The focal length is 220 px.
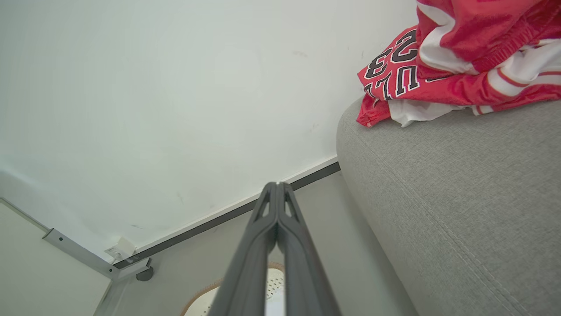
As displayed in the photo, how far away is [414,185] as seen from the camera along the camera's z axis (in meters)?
0.246

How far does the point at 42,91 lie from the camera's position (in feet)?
1.935

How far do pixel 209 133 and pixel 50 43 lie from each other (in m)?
0.472

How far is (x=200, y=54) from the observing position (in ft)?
1.896

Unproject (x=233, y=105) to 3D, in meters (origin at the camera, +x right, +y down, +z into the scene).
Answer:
(-0.144, -0.211, 0.659)

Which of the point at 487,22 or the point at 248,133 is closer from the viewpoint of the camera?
the point at 487,22

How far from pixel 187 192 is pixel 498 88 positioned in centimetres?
86.1

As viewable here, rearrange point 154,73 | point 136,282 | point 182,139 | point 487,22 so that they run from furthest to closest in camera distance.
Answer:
1. point 136,282
2. point 182,139
3. point 154,73
4. point 487,22

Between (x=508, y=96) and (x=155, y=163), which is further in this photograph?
(x=155, y=163)

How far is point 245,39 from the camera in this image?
565 mm

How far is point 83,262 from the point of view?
0.780m

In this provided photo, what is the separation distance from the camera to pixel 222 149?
2.428ft

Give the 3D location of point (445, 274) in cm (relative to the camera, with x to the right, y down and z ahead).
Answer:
(15.5, 9.3, 19.4)

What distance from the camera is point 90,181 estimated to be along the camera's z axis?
0.768m

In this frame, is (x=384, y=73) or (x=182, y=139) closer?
(x=384, y=73)

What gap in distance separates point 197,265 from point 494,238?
2.802 feet

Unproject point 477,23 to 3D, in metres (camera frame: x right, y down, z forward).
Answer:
(0.183, -0.140, 0.186)

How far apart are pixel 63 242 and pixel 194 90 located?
73.4 centimetres

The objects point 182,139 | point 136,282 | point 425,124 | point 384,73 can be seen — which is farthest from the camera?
point 136,282

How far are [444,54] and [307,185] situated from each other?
65.0 cm

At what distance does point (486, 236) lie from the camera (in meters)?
0.170

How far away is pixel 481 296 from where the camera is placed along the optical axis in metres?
0.162

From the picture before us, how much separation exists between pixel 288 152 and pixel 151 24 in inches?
20.58
